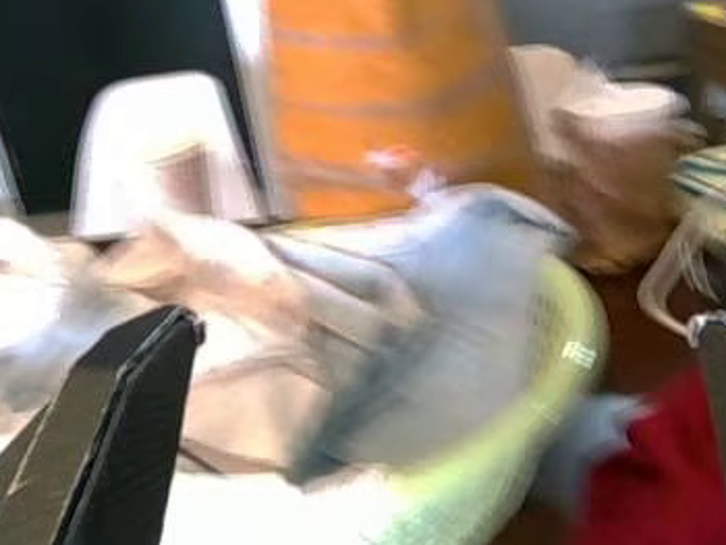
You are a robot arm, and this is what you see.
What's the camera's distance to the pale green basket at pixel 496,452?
32.9 cm

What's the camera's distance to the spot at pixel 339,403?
48.6 cm

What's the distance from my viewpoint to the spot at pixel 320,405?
45.8 cm

